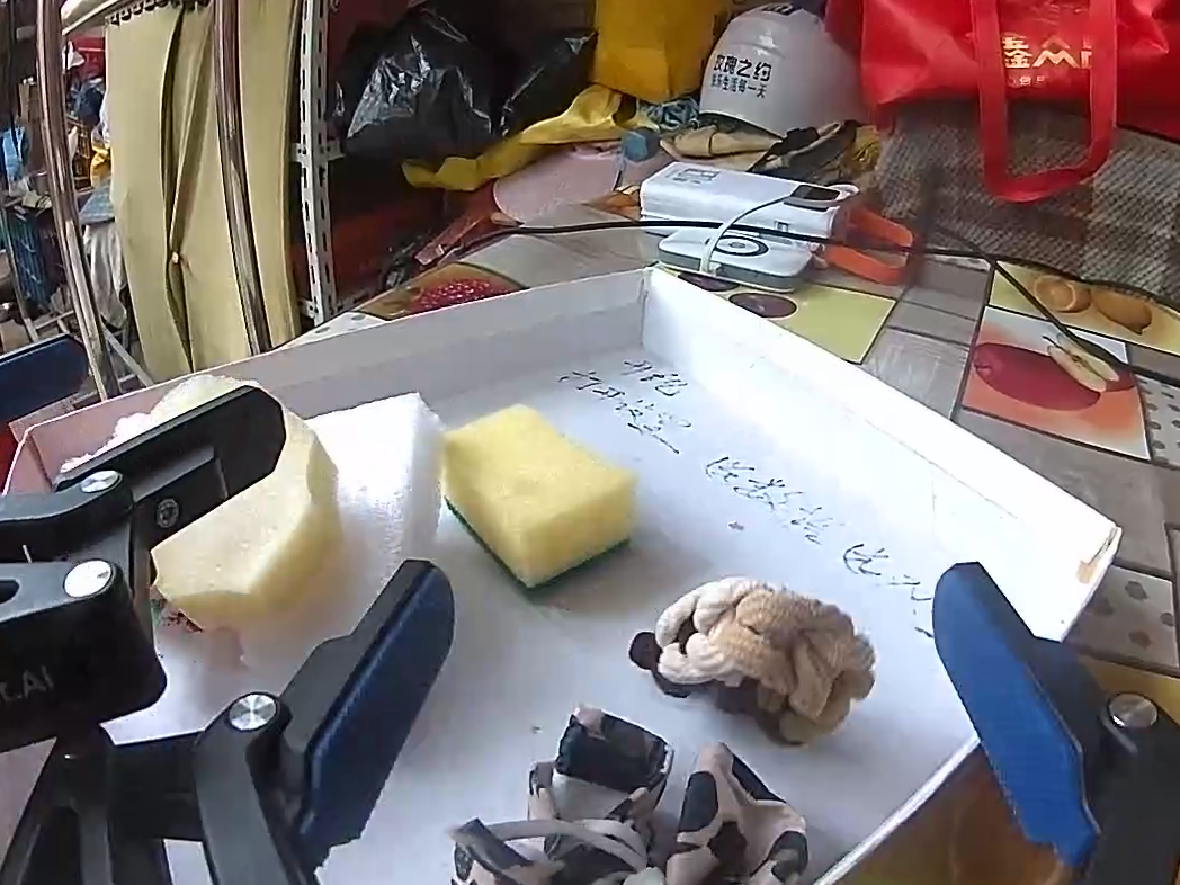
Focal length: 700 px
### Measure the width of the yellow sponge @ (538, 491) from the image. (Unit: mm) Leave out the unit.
44

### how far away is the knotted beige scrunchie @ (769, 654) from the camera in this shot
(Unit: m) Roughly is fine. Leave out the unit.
0.14

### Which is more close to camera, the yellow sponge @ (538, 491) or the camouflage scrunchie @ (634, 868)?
camouflage scrunchie

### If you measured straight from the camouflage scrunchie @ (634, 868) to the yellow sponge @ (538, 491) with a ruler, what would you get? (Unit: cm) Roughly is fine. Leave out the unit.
12

